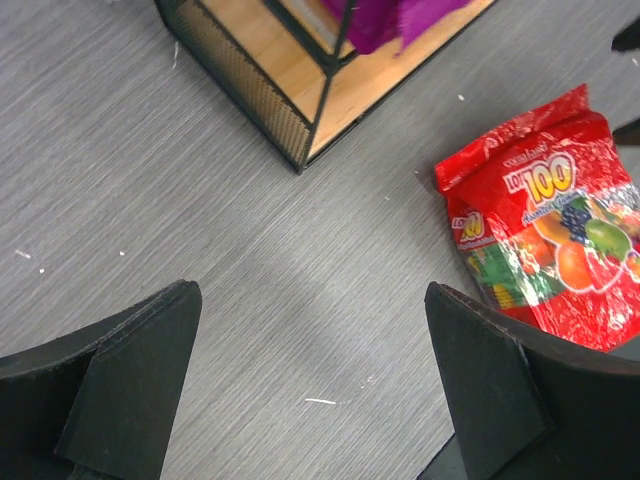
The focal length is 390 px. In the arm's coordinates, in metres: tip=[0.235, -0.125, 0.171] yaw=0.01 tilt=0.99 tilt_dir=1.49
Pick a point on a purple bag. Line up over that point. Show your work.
Purple bag: pixel (378, 20)
Where the gripper would land: (287, 287)
Error right in the image ≈ 0.019 m
Error up in the image ≈ 0.089 m
Image right, in the arm's axes = (cos(yaw), sin(yaw)) = (cos(0.01), sin(0.01)) = (1.000, 0.010)
Image up, in the arm's axes = (-sin(yaw), cos(yaw)) = (-0.010, 1.000)
Move = error right * image right + error up * image up = 0.019 * (1.000, 0.010) + 0.089 * (-0.010, 1.000) = (0.018, 0.089) m
New position = tip + move = (0.235, -0.125) + (0.018, 0.089) = (0.253, -0.036) m
Distance to move = sqrt(0.018^2 + 0.089^2) = 0.091 m
Lined up before the move (within 0.02 m)? 0.091 >= 0.02, so no
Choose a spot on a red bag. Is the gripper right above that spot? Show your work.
Red bag: pixel (543, 199)
Where the gripper would land: (287, 287)
Error right in the image ≈ 0.189 m
Error up in the image ≈ 0.065 m
Image right, in the arm's axes = (cos(yaw), sin(yaw)) = (cos(0.01), sin(0.01)) = (1.000, 0.010)
Image up, in the arm's axes = (-sin(yaw), cos(yaw)) = (-0.010, 1.000)
Move = error right * image right + error up * image up = 0.189 * (1.000, 0.010) + 0.065 * (-0.010, 1.000) = (0.188, 0.067) m
New position = tip + move = (0.235, -0.125) + (0.188, 0.067) = (0.423, -0.058) m
Distance to move = sqrt(0.188^2 + 0.067^2) = 0.200 m
Lined up (within 0.02 m)? 0.200 >= 0.02, so no
